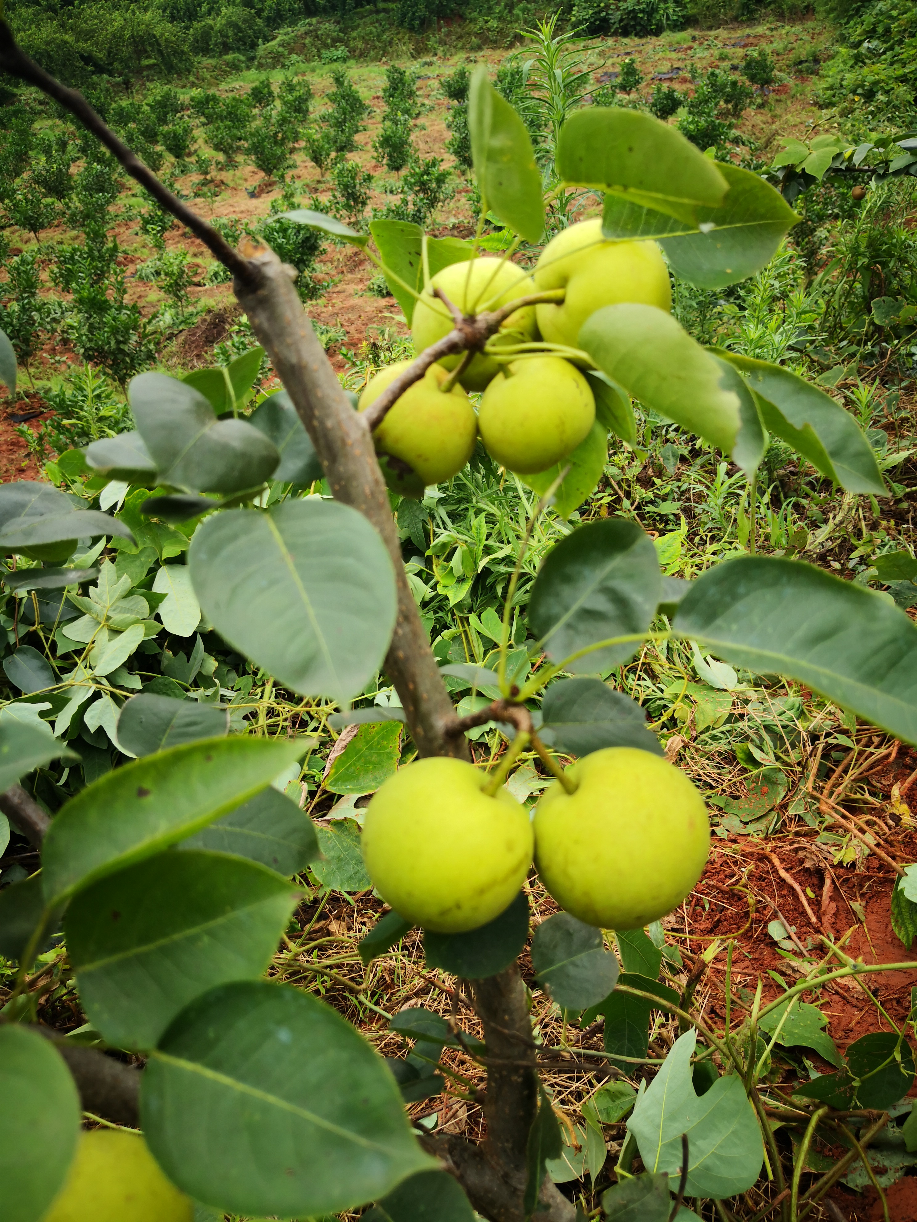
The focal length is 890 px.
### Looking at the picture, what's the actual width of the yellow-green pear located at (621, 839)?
about 75 millimetres

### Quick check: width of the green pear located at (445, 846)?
about 70 millimetres

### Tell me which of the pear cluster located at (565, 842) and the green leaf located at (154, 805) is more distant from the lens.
the pear cluster

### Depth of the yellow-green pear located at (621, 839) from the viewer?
about 370 millimetres

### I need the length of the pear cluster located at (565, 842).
about 144 millimetres

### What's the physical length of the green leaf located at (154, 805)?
about 98 millimetres

